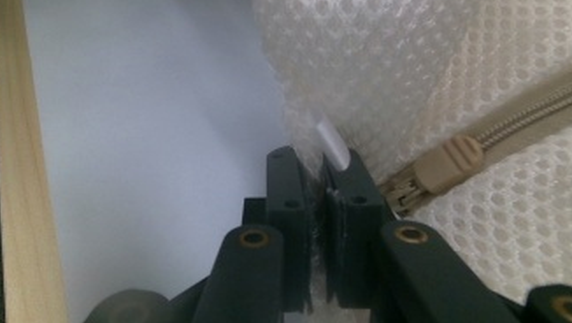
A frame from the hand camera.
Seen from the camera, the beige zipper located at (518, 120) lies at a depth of 0.12 m.
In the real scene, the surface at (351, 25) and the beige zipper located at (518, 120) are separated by 0.07 m, point to point.
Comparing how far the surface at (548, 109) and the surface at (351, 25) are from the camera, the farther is the surface at (548, 109).
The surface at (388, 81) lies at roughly 0.10 m from the camera.
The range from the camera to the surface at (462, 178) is 0.11 m.
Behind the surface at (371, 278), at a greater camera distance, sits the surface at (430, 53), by 0.02 m.
